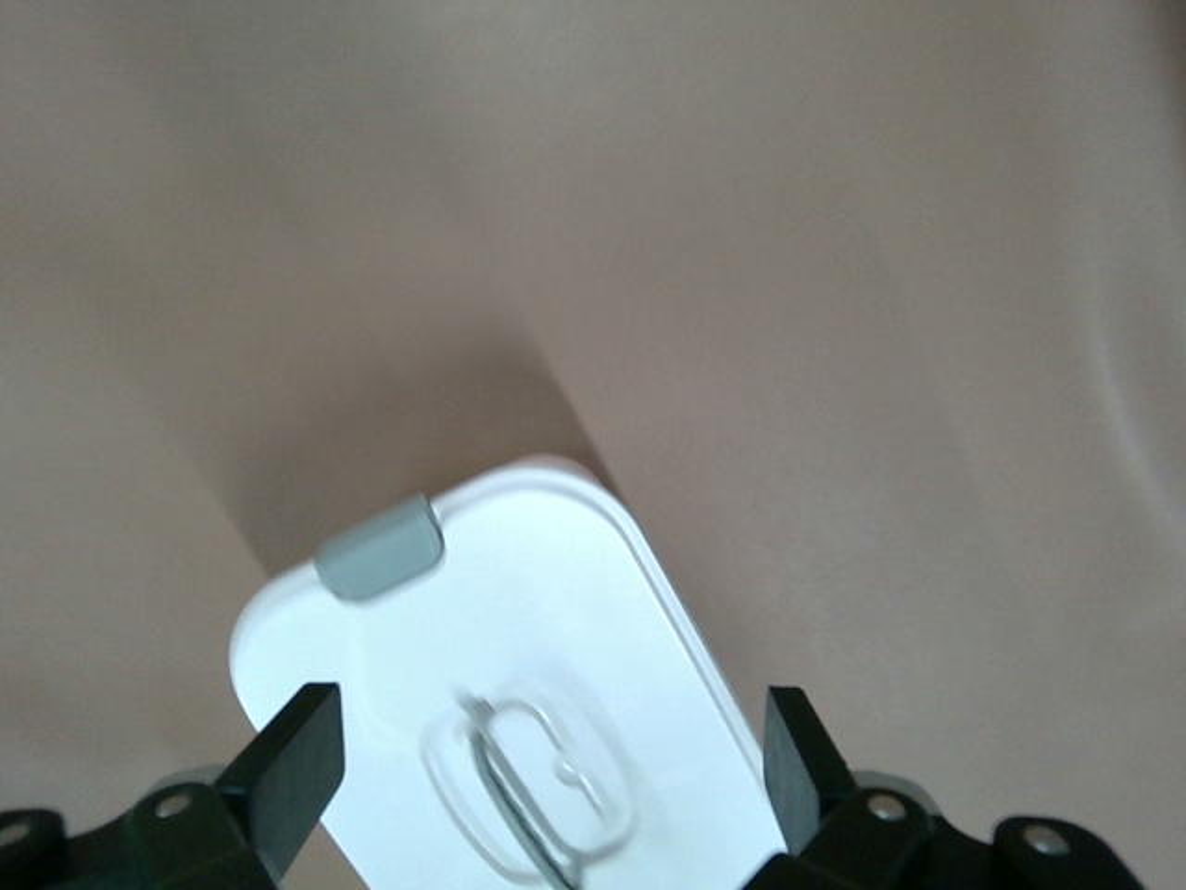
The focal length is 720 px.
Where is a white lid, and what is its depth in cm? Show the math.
Pixel: (545, 724)
Opposite edges: (327, 826), (695, 634)
Size in the image = √((695 - 327)² + (826 - 634)²) = 415 px
Real size ≈ 23.5 cm
Depth = focal length × real size / size in the image = 720 × 23.5 / 415 = 40.8 cm
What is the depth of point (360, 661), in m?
0.37
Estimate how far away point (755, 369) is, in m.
0.49
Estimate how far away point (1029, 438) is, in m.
0.50
